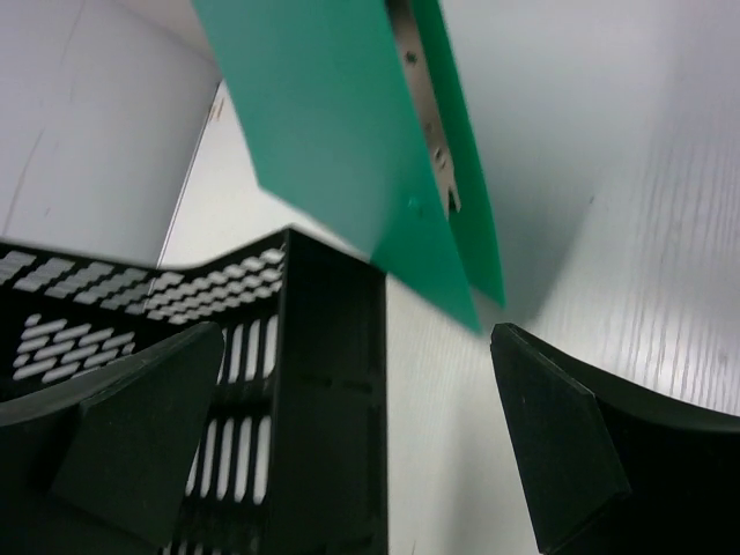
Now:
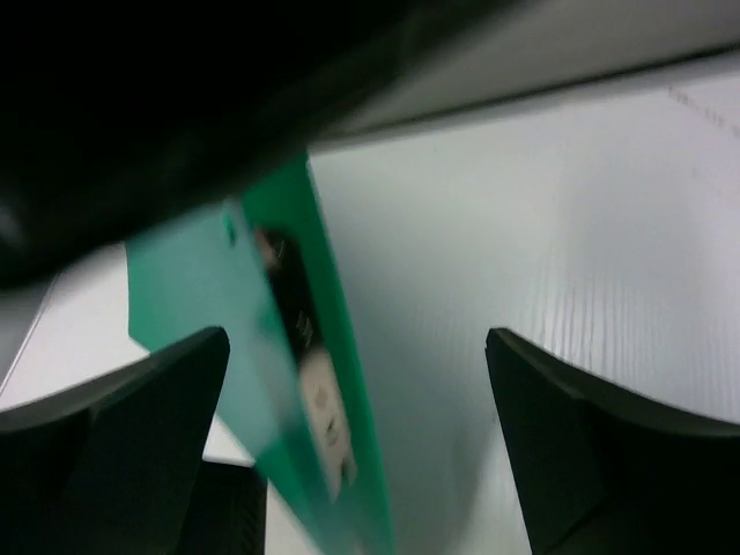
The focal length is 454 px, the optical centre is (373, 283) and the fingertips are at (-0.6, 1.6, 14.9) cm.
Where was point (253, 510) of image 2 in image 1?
[375, 292]
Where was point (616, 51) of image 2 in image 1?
out of view
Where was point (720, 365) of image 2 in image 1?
out of view
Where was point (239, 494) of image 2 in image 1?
[364, 280]
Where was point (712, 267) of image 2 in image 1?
out of view
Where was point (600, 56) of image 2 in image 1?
out of view
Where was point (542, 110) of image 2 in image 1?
out of view
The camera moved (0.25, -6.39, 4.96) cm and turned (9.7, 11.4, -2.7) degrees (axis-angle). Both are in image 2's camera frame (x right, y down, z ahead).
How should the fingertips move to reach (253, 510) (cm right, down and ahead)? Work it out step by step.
Match in image 1: (375, 292)
Lens distortion: small
Without the rotation = (375, 292) rotated by (-9.7, -11.4, 2.7) degrees = (280, 369)
Disparity in y = 369 − 510 = -141 px
Pixels from centre = 369 − 283 = 86 px
Depth = (focal length × move down − pixels from centre × move ahead) ÷ disparity = (454 × (-6.39) − 86 × 4.96) ÷ (-141) = (-2901.06 − 426.56) ÷ (-141) = -3327.62 ÷ (-141) = 23.6 cm
Right of the camera = (x − centre x) × depth ÷ focal length = (253 − 373) × 23.6 ÷ 454 = -6.2 cm
Down from the camera = (y − centre y) × depth ÷ focal length = (510 − 283) × 23.6 ÷ 454 = 11.8 cm
Offset = (right, down, depth) − fingertips = (-6.2, 11.8, 23.6) − (-0.6, 1.6, 14.9) = (-5.6, 10.2, 8.7) cm
Between the fingers? no
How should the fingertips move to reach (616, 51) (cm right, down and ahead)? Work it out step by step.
Match in image 1: out of view, so can't triangulate
Depth by eye ≈ 25.8 cm
Right of the camera ≈ 14.1 cm
Down from the camera ≈ -13.4 cm
Offset = (right, down, depth) − fingertips = (14.1, -13.4, 25.8) − (-0.6, 1.6, 14.9) = (14.7, -15.0, 10.9) cm
Between the fingers? no
